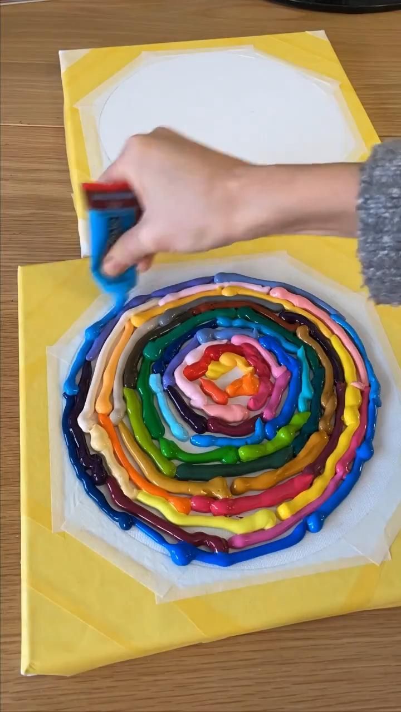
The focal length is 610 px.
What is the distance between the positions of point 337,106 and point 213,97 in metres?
0.14

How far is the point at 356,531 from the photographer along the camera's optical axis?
43 cm

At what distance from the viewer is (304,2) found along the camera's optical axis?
75 centimetres

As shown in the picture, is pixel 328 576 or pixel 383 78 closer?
pixel 328 576

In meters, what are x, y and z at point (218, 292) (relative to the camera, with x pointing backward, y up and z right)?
(-0.52, 0.05, 0.02)

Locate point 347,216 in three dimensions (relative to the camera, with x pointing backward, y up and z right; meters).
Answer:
(-0.37, 0.08, 0.09)

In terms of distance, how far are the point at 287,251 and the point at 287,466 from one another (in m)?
0.21

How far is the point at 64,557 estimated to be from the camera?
1.31 feet

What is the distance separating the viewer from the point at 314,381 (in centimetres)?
49

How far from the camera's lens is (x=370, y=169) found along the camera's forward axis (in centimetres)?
36

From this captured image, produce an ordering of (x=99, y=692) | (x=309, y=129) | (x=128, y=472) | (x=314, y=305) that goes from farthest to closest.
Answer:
(x=309, y=129) > (x=314, y=305) > (x=128, y=472) > (x=99, y=692)

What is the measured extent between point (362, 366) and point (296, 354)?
5 centimetres

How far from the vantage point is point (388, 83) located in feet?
2.30

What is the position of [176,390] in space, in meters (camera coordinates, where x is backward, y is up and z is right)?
(-0.48, -0.03, -0.02)

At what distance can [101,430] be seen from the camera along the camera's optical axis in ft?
1.47

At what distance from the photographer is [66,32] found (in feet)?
2.33

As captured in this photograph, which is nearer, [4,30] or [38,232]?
[38,232]

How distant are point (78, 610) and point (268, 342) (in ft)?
0.81

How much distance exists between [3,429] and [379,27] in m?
0.64

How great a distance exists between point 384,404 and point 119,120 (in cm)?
41

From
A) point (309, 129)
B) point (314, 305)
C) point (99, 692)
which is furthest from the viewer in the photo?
point (309, 129)

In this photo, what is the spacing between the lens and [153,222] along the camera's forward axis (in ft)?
1.18

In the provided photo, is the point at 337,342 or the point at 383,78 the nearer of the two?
the point at 337,342
